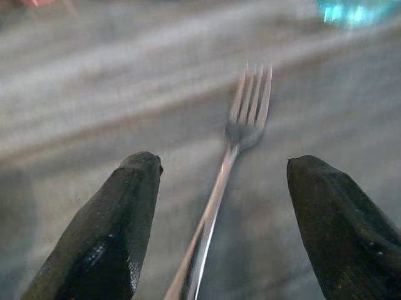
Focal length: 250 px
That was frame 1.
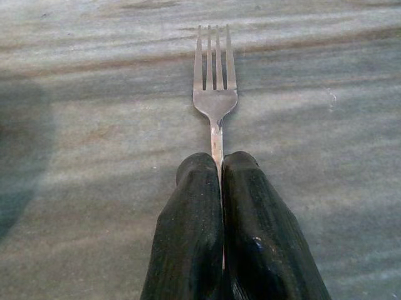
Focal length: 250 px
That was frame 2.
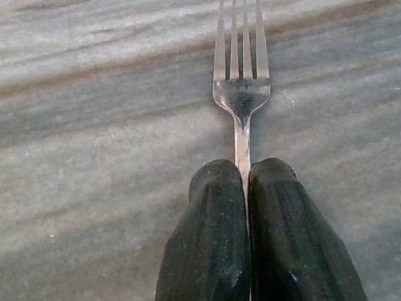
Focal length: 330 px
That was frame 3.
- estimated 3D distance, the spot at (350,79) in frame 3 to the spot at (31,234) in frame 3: 135 millimeters
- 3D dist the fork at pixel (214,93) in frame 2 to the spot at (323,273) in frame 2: 97 millimeters
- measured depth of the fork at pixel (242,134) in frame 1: 161 millimeters
